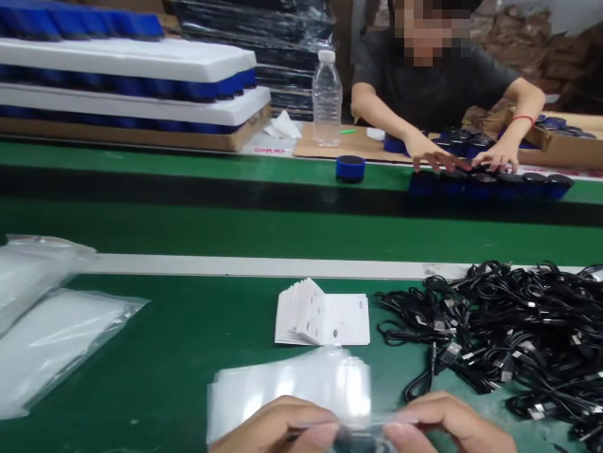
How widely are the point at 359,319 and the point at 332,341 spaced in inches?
1.76

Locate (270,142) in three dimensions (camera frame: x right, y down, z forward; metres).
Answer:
(-0.060, -0.265, 0.821)

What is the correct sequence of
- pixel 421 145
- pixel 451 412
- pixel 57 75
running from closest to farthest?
pixel 451 412 < pixel 421 145 < pixel 57 75

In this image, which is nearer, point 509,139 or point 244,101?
point 509,139

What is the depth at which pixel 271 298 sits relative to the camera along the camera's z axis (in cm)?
37.7

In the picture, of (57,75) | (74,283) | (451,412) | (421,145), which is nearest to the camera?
(451,412)

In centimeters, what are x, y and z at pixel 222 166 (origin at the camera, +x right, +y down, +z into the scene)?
(-15.7, -16.7, 76.1)

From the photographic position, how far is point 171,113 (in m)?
0.732

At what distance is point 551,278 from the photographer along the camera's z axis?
29.8 cm

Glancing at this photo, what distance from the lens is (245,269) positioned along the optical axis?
1.398 ft

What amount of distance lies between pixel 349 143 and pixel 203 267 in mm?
575

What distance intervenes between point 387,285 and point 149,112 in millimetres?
664

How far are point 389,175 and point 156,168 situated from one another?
0.487 m

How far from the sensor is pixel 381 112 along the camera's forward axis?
67.7 cm

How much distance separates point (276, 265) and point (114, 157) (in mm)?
550

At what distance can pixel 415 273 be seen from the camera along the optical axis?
38.2 cm

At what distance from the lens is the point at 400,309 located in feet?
1.056

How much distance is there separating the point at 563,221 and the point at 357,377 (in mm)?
821

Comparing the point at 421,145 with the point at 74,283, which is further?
the point at 421,145

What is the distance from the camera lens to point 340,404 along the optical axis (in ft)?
0.813

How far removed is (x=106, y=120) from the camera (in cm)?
77.3

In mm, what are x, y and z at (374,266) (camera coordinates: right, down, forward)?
(102, 75, 402)
